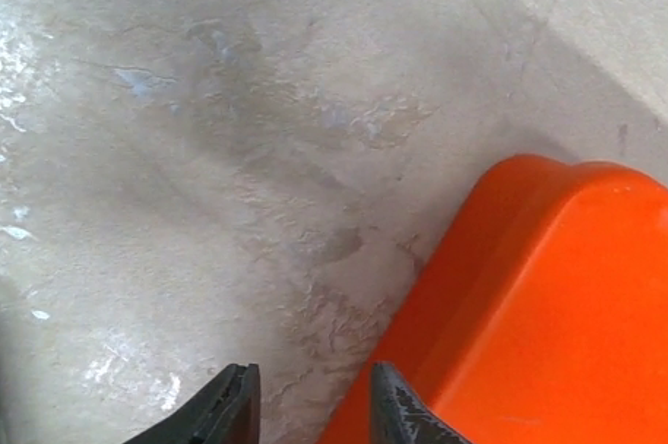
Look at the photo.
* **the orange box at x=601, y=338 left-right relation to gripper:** right
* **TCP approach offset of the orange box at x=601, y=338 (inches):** 0.6
